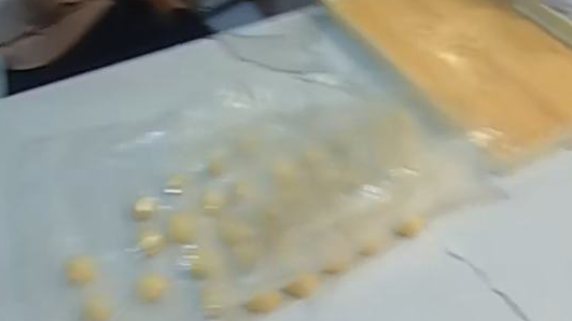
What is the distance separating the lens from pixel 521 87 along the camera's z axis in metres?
0.714

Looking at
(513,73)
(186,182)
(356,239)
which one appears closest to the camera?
(356,239)

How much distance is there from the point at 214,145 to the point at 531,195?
12.55 inches

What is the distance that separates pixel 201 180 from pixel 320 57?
0.233 meters

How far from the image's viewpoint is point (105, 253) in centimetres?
56.4

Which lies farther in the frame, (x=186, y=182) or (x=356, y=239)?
(x=186, y=182)

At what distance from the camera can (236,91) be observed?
2.270 ft

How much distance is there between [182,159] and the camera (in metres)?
0.624

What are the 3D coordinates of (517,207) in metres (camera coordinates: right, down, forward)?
(0.222, 0.043, 0.612)

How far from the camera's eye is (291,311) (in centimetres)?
53.1

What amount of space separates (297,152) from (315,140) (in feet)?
0.086

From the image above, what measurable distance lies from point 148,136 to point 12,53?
0.785 m

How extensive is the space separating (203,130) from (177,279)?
0.175m

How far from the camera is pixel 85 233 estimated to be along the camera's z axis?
581 mm

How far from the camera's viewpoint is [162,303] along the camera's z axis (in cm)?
53.3

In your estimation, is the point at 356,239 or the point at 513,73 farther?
the point at 513,73

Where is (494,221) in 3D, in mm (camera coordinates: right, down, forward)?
(199, 56, 608)

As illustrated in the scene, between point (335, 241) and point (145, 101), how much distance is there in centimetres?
26.6

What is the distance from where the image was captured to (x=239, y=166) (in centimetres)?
62.6

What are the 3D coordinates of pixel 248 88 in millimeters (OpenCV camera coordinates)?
(-46, -85, 697)

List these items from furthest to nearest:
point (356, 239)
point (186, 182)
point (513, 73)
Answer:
point (513, 73)
point (186, 182)
point (356, 239)

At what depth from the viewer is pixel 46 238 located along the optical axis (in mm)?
579
